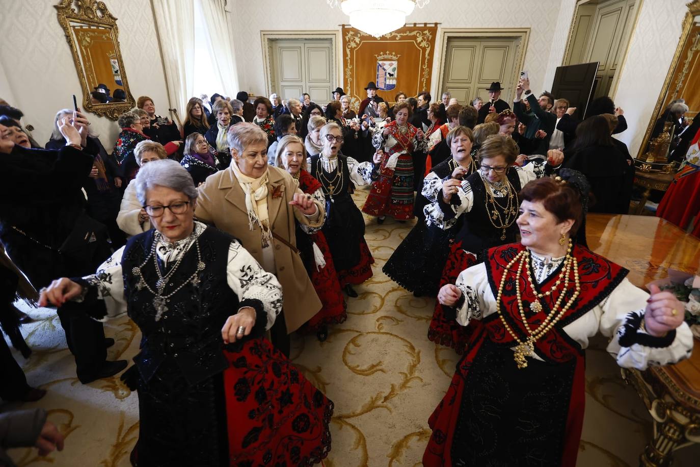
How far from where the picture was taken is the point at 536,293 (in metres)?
1.39

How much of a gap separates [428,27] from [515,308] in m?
9.27

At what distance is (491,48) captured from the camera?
8977 millimetres

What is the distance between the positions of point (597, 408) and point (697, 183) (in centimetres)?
285

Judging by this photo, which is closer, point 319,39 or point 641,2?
point 641,2

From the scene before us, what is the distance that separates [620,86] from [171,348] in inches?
296

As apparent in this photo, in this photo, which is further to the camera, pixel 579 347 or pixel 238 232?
pixel 238 232

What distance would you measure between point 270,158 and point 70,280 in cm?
165

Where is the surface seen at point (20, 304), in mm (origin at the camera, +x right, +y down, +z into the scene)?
(-3053, 654, 3283)

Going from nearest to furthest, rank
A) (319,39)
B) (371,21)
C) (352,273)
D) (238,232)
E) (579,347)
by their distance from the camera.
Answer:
(579,347) < (238,232) < (352,273) < (371,21) < (319,39)

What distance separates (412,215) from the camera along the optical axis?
495 cm

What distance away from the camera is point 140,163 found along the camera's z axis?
8.63 ft

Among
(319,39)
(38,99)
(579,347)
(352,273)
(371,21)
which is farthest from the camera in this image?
(319,39)

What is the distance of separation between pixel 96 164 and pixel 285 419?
2930 mm

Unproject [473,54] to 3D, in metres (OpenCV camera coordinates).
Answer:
(3.17, -4.58, 9.08)

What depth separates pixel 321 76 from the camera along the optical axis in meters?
9.68

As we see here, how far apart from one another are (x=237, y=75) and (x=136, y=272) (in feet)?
30.0

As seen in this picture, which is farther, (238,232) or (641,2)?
(641,2)

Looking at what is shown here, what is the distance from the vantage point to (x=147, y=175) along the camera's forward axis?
1.39 m

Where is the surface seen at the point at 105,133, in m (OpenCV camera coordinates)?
(-3.40, -1.39, 4.93)

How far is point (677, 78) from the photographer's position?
486cm

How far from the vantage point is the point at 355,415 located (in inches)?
84.7

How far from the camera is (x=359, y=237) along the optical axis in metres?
3.27
